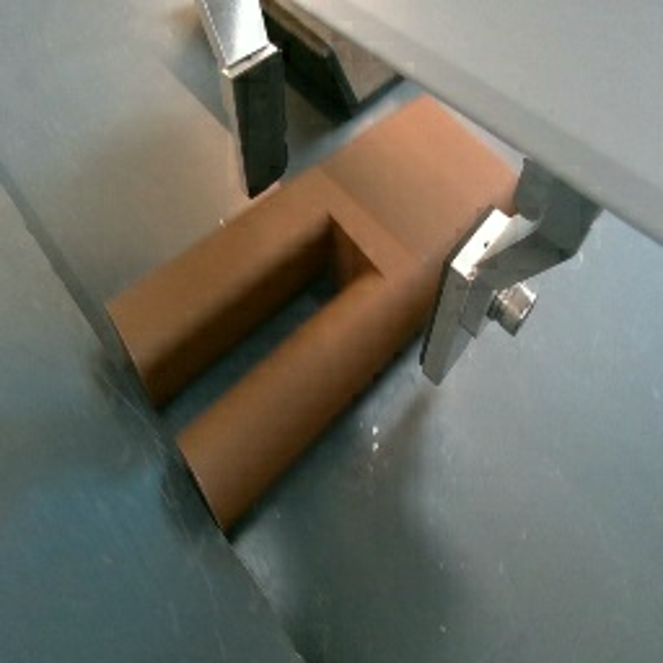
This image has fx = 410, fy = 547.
**Question:** depth of the surface at (327, 55)
(in cm) Round it.
**Answer:** 17

**Question:** depth of the surface at (568, 247)
(in cm) Round it.
**Answer:** 9

**Question:** depth of the surface at (273, 441)
(in cm) Round it.
**Answer:** 11

**Question:** depth of the surface at (449, 221)
(in cm) Round it.
**Answer:** 15

**Question:** depth of the surface at (239, 242)
(in cm) Round it.
**Answer:** 14

**Question:** depth of the surface at (537, 501)
(in cm) Round it.
**Answer:** 13

**Question:** What's the camera depth reading for the surface at (218, 604) in cm? Round it.
**Answer:** 10

